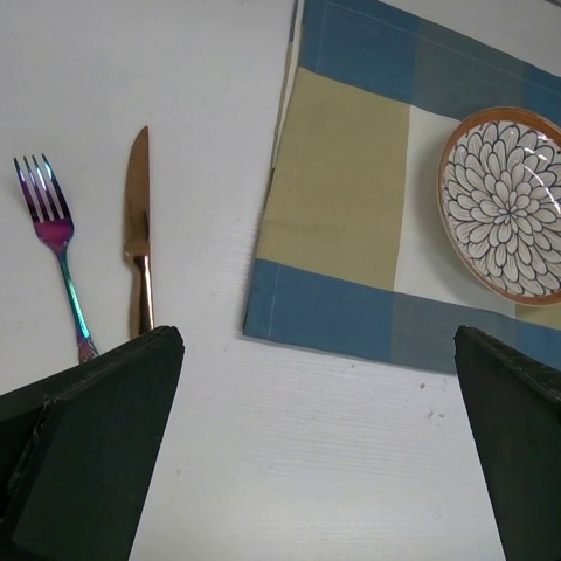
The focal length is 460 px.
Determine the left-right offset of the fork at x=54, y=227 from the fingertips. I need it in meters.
Left 0.206 meters.
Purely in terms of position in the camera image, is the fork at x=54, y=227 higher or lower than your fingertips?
Higher.
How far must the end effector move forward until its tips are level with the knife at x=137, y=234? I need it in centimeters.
18.0 centimeters.
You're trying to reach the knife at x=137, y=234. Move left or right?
Left.
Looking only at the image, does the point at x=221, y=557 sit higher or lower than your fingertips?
Lower.
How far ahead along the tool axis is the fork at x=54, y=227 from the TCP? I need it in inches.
6.7 inches.
